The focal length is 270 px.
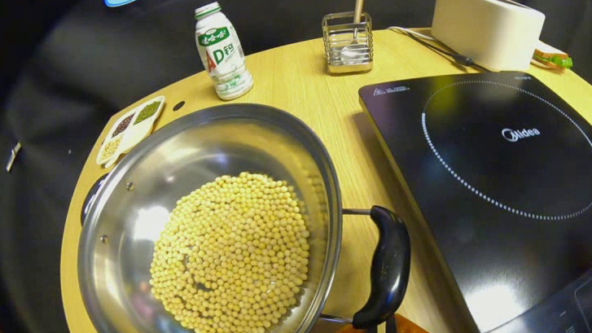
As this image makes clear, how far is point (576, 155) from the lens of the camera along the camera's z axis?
145mm

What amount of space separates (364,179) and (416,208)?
0.09m

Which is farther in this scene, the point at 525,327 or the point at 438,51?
the point at 438,51

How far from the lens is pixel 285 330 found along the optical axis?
160 mm

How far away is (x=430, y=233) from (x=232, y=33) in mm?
414

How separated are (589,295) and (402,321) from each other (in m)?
0.15

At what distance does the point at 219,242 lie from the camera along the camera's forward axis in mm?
234

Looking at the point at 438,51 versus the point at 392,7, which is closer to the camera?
the point at 438,51

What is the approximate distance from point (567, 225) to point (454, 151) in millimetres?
122

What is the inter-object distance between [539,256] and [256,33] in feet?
2.54

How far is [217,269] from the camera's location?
0.22m

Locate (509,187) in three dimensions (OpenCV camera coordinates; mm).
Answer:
(161, 14, 151)

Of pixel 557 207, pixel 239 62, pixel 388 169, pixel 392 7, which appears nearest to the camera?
pixel 557 207

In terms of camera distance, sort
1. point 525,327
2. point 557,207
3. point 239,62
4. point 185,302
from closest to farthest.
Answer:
point 525,327 < point 557,207 < point 185,302 < point 239,62

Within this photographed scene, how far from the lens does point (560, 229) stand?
113 mm

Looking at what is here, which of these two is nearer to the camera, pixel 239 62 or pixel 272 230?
pixel 272 230

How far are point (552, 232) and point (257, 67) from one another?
56.9cm

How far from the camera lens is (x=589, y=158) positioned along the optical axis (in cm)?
13.7

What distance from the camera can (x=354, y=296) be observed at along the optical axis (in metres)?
0.18

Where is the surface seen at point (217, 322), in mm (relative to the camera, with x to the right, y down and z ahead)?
(-80, 141, 180)

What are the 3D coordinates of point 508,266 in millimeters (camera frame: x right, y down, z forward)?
(133, 72, 114)

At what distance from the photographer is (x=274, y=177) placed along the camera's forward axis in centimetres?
25.8

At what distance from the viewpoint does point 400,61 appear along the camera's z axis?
422 millimetres
